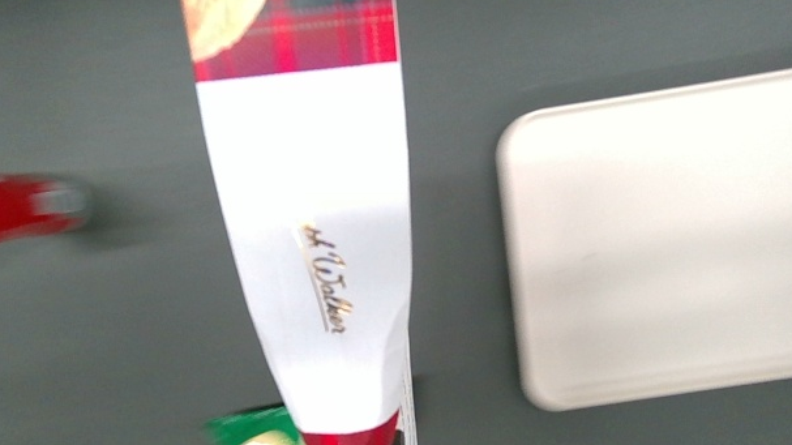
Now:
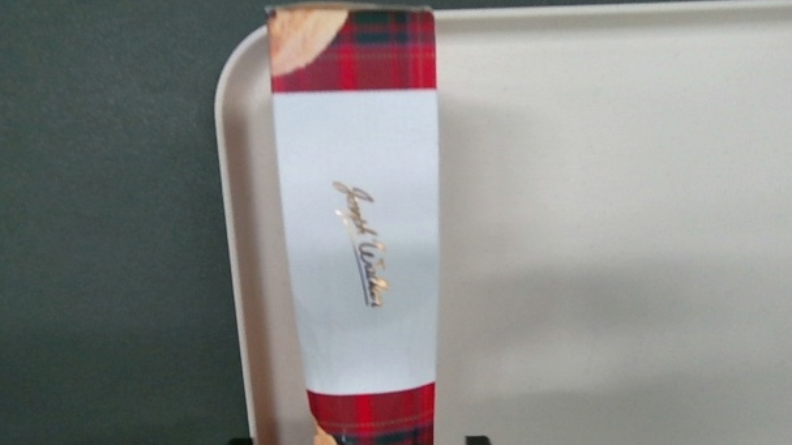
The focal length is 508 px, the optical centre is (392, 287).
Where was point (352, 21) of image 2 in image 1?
moved
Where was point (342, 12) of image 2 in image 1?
moved
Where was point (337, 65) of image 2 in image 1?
moved
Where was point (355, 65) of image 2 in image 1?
moved
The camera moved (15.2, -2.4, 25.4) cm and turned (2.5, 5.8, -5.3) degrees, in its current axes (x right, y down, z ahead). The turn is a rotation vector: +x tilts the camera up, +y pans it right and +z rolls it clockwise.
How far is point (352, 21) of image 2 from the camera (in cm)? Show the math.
Match in image 1: it moved, so can't triangulate
Depth ≈ 11.6 cm
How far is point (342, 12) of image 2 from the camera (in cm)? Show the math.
Match in image 1: it moved, so can't triangulate
Depth ≈ 11.6 cm
